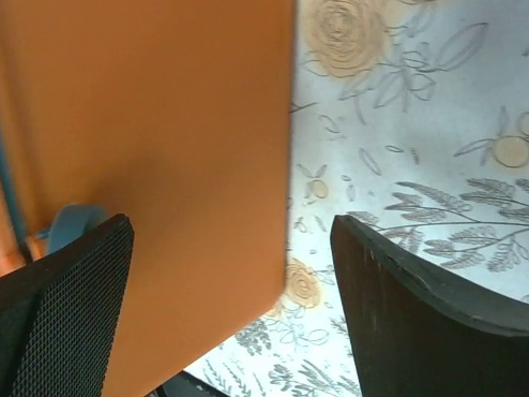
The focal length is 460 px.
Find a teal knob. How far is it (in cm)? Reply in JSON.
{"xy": [70, 224], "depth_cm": 14.0}
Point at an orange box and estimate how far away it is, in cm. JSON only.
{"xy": [131, 84], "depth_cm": 15.6}
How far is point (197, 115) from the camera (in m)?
0.178
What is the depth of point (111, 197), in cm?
16.3
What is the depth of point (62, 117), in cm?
14.3
